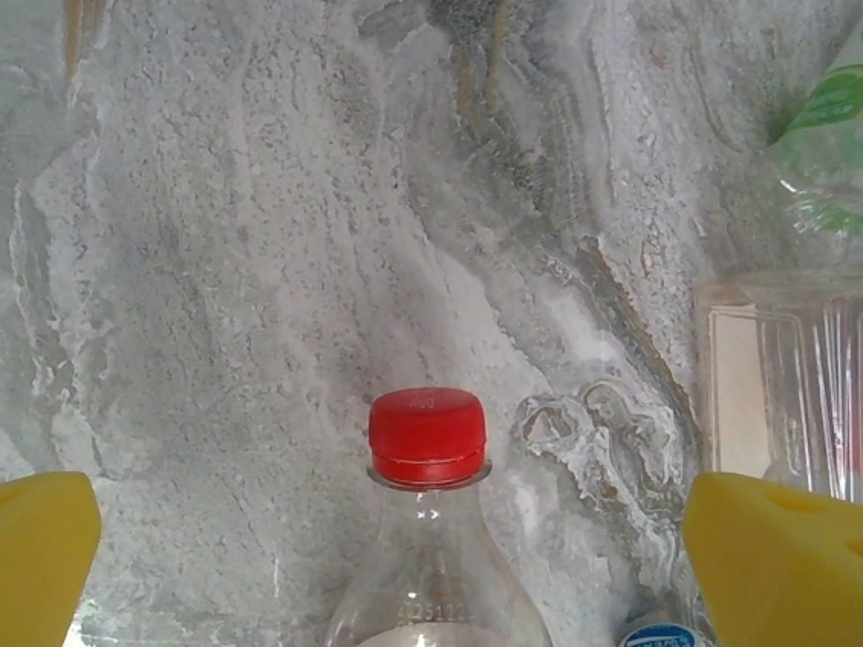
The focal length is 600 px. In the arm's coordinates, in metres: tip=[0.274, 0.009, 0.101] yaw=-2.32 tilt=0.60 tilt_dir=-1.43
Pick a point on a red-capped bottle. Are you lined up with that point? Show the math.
Red-capped bottle: pixel (424, 438)
Going straight down, the gripper lands at: (270, 405)
Error right in the image ≈ 0.028 m
Error up in the image ≈ -0.002 m
Image right, in the arm's axes = (cos(yaw), sin(yaw)) = (cos(-2.32), sin(-2.32)) = (-0.681, -0.732)
Image up, in the arm's axes = (-sin(yaw), cos(yaw)) = (0.732, -0.681)
Move = error right * image right + error up * image up = 0.028 * (-0.681, -0.732) + (-0.002) * (0.732, -0.681) = (-0.021, -0.019) m
Goal = tip + move = (0.274, 0.009) + (-0.021, -0.019) = (0.253, -0.010) m
Distance to move = sqrt((-0.021)^2 + (-0.019)^2) = 0.028 m
Lined up (within 0.02 m)? 0.028 >= 0.02, so no
